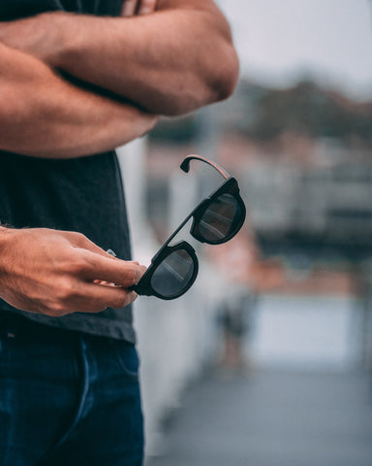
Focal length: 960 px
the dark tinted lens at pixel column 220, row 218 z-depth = 0.914 m
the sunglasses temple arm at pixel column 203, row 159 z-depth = 0.921 m
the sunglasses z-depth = 0.912 m
